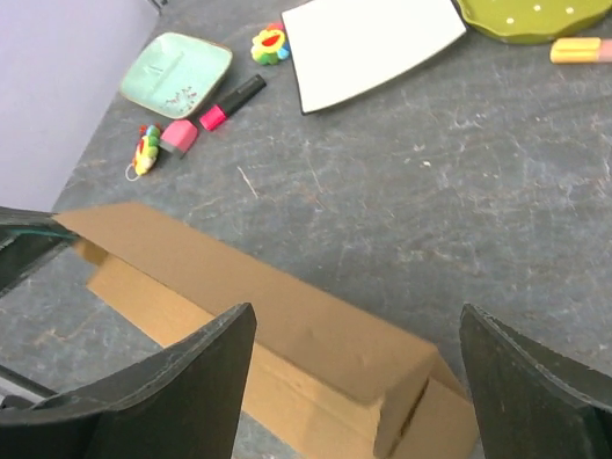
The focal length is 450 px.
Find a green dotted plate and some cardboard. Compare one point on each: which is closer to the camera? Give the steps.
Green dotted plate: at (517, 7), depth ≈ 50.3 cm
Cardboard: at (359, 394), depth ≈ 17.2 cm
Comparison: 17.2 < 50.3
Closer to the camera: cardboard
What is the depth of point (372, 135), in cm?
52.0
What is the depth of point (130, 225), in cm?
29.2
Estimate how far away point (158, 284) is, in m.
0.291
